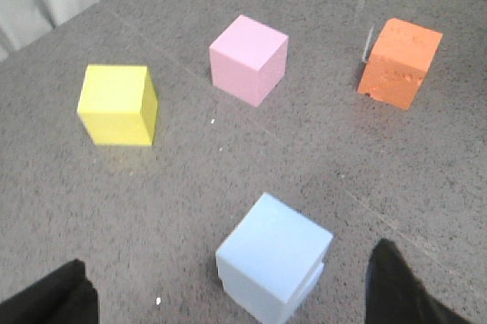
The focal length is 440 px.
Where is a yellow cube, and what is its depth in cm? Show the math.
Location: (118, 102)
Edges: (116, 145), (118, 66)
Size in pixels = sqrt((118 - 116)**2 + (145 - 66)**2) = 79 px
Physical size ~ 8.1 cm
Depth = focal length * physical size / size in pixels = 440 * 8.1 / 79 = 45.1 cm
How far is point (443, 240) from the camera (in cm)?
42.9
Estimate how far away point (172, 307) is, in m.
0.40
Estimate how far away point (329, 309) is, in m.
0.40
